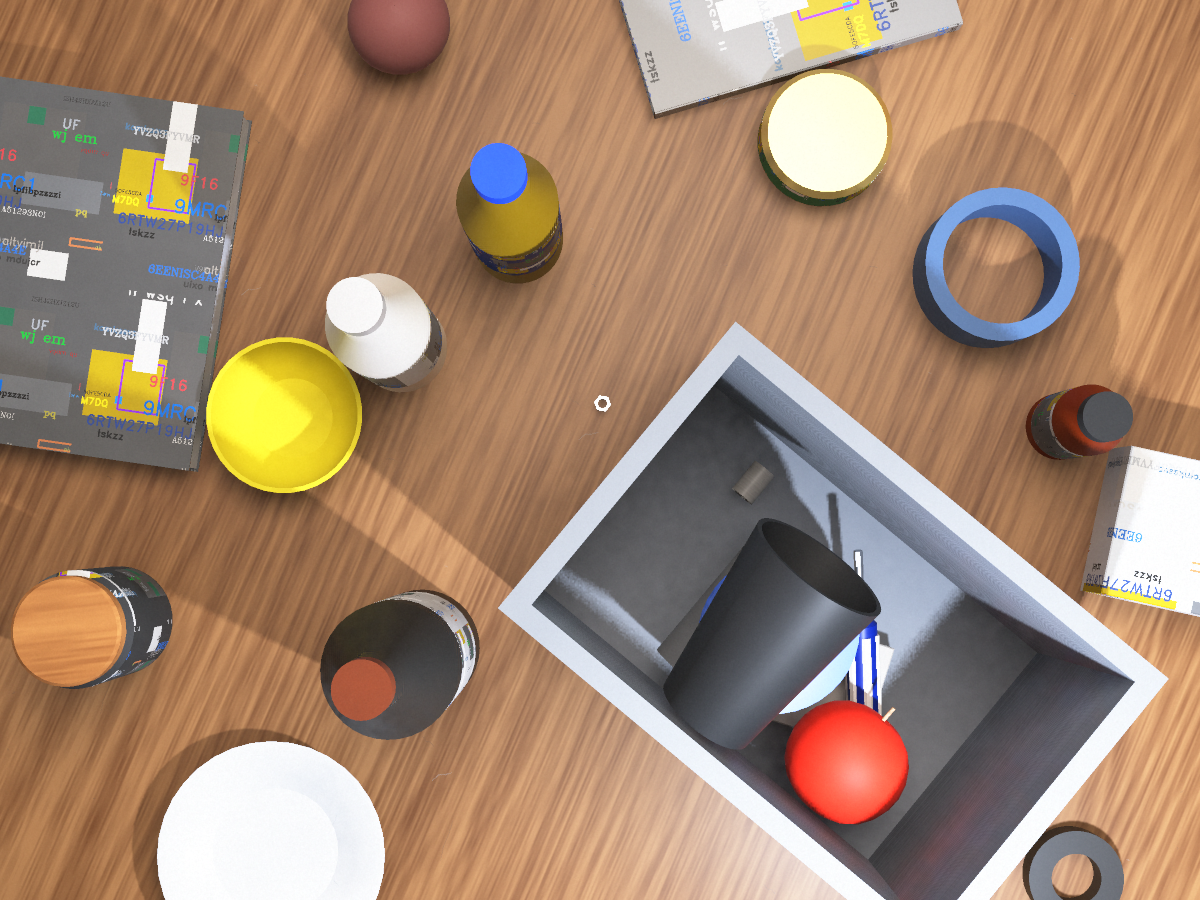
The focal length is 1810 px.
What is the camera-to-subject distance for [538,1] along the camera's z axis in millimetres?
1205

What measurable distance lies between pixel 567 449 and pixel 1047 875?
0.414 metres

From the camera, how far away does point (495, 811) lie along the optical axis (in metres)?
1.183

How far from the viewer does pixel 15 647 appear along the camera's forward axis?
106.4 cm

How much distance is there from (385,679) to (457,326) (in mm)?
365

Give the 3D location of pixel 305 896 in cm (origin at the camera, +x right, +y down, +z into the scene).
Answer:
(-19.1, 29.0, 117.7)

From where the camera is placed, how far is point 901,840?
114.2cm

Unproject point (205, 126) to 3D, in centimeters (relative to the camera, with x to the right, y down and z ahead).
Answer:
(-25.6, -21.0, 117.3)

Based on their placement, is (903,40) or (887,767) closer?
(887,767)

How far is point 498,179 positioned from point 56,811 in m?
0.531

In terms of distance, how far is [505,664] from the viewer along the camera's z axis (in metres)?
1.187

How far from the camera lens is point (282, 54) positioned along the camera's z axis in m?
1.203

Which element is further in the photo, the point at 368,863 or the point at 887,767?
the point at 368,863

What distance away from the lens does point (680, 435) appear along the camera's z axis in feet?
3.904

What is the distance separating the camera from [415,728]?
3.257 feet

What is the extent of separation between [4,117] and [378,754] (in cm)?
48.0

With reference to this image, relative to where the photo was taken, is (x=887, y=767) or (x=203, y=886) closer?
(x=887, y=767)
